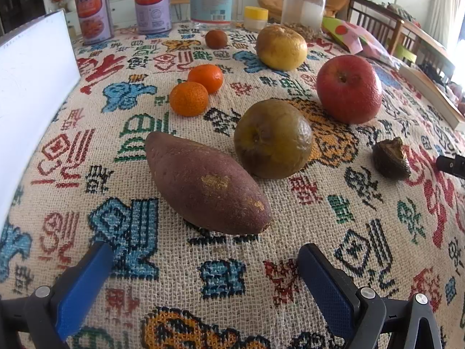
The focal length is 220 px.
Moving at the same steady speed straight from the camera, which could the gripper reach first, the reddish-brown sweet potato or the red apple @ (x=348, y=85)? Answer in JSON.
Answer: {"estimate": "the reddish-brown sweet potato"}
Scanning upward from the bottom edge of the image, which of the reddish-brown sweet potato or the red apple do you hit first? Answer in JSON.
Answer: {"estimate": "the reddish-brown sweet potato"}
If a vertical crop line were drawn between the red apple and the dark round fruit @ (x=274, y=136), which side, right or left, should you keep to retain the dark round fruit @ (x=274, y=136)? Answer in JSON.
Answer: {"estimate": "left"}
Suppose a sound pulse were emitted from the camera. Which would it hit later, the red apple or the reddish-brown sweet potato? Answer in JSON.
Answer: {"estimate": "the red apple"}
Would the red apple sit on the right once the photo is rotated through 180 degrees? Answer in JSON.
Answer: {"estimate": "no"}
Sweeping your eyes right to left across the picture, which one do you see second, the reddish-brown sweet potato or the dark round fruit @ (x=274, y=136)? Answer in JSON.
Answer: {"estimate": "the reddish-brown sweet potato"}
